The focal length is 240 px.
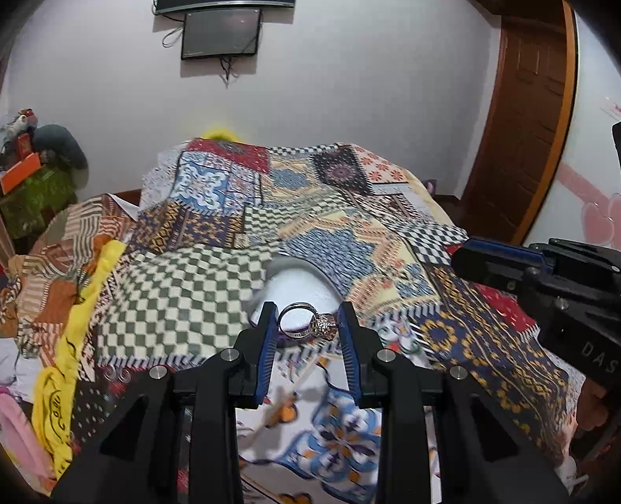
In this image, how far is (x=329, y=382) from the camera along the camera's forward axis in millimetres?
200

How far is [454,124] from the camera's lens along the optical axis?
4.981 ft

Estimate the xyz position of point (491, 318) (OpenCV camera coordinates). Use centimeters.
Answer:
(23.5, 8.8, 24.2)

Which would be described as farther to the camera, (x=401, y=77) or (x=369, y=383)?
(x=401, y=77)

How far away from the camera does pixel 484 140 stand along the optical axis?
1526 millimetres

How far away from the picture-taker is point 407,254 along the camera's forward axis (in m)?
0.31

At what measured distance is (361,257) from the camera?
1.087 feet

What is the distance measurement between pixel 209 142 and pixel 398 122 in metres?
1.34

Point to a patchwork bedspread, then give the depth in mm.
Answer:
(182, 294), 256 mm

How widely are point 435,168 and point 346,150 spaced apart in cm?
141.7

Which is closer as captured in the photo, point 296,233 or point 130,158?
point 296,233

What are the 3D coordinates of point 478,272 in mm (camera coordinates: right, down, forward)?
(86, 11, 104)

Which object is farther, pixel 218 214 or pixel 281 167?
pixel 281 167

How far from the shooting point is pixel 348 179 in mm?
691

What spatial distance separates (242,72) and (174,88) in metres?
0.38

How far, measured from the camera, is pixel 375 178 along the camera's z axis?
0.69 m

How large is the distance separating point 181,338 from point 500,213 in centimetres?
208.5

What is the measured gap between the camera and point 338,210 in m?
0.43
